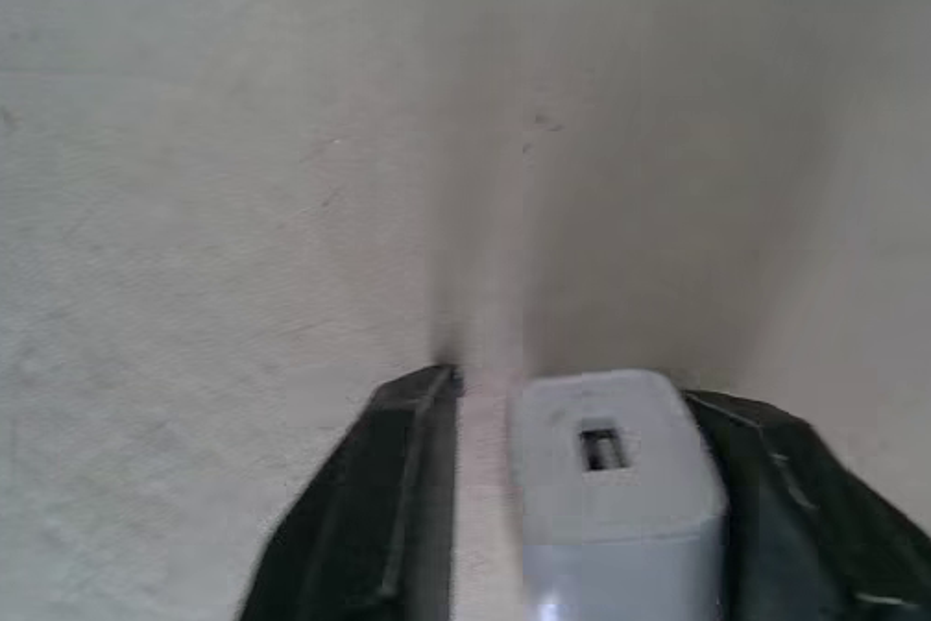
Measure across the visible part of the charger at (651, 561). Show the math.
Physical size ≈ 2.1 cm
Endpoints: (525, 574), (724, 555)
Size in pixels = √((724 − 525)² + (574 − 555)²) = 200 px
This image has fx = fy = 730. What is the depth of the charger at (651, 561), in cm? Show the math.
Depth = focal length × physical size / size in pixels = 730 × 2.1 / 200 = 7.7 cm
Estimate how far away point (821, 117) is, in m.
0.09
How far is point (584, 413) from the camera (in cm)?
8.7
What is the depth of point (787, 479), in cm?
7.2
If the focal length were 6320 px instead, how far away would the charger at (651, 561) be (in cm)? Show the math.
Depth = focal length × physical size / size in pixels = 6320 × 2.1 / 200 = 66.4 cm
